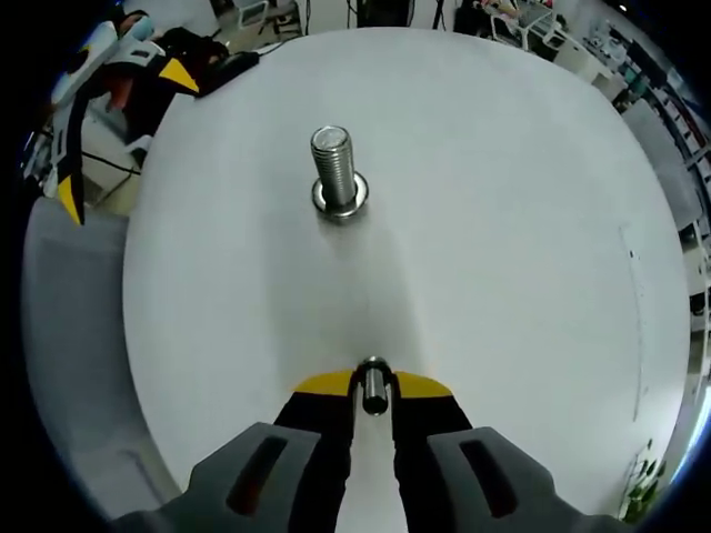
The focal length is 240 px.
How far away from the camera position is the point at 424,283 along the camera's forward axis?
0.147 meters

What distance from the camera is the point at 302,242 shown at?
0.505 ft

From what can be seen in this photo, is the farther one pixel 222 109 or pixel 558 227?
pixel 222 109

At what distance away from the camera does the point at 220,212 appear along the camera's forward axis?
6.34 inches

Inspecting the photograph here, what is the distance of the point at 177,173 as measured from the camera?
0.174 m

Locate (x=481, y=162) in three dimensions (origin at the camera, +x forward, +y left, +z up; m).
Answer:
(0.168, -0.101, 0.092)

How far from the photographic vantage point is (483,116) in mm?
183

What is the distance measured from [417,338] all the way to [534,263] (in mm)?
111

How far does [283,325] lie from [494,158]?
21.8cm

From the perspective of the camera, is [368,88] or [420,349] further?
[368,88]

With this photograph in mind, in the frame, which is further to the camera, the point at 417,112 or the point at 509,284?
the point at 417,112

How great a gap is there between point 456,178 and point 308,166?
0.379 feet

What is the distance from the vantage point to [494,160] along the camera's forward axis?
16.9 cm

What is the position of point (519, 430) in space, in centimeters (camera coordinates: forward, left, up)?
(12.0, -12.1, -12.3)

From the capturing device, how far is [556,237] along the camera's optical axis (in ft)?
0.502

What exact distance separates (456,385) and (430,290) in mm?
66

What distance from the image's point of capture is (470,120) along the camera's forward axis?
0.591 feet

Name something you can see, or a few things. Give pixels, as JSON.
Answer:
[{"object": "small bolt", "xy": [374, 395]}, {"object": "wider ring", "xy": [339, 202]}]
